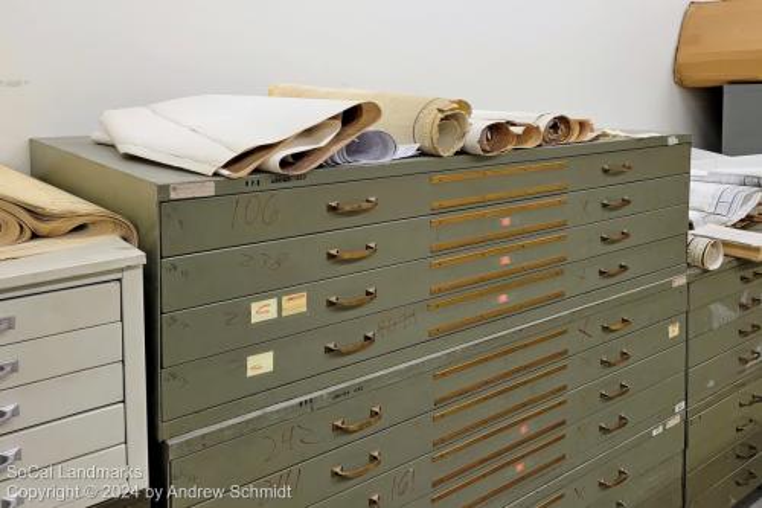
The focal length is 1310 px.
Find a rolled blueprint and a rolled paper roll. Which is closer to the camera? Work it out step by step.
Rolled blueprint: pixel (236, 131), depth: about 237.0 cm
Rolled paper roll: pixel (401, 115), depth: about 264.1 cm
Comparison: 237.0 < 264.1
Answer: rolled blueprint
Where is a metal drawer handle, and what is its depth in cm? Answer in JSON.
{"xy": [351, 347], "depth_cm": 250.4}
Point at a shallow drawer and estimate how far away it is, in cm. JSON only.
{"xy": [371, 203], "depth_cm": 248.0}
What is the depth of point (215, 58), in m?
3.025
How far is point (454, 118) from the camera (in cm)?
261.0
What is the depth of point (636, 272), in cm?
316.0
